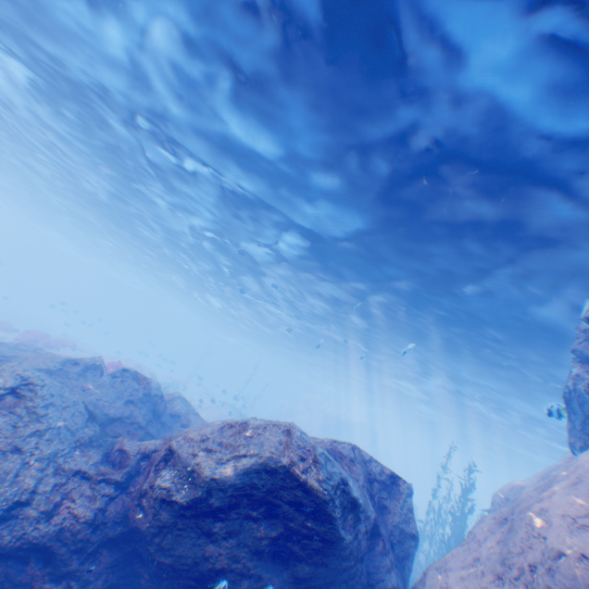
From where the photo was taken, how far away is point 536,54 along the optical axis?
5.19m

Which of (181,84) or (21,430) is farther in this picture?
(181,84)

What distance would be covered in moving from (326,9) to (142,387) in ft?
40.3

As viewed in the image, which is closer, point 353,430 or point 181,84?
point 181,84

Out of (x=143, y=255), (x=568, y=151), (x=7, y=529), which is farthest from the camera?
(x=143, y=255)

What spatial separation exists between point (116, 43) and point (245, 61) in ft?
16.1

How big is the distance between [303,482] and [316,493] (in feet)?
1.00

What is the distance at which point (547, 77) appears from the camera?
5.38m

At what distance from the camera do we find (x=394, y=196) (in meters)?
9.42

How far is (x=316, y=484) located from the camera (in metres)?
5.18

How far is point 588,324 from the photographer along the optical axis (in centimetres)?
720

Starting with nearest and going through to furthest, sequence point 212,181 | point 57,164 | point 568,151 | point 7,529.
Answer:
point 7,529 → point 568,151 → point 212,181 → point 57,164

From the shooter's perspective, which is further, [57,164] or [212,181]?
[57,164]

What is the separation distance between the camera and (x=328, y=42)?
6.54 metres

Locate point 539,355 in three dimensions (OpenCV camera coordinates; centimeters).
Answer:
(1106, 274, 1337)

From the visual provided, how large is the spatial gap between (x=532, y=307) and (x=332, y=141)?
936cm

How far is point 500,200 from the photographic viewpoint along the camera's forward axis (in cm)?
785

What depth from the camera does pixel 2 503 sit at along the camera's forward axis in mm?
5557

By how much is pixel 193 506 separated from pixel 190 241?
1941 cm

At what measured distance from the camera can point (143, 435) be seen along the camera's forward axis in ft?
31.2

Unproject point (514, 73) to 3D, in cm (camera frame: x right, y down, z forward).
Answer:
(411, -413, 554)

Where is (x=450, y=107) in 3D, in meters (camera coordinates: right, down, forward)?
(3.44, -4.11, 6.53)

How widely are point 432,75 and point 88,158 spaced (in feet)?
64.5
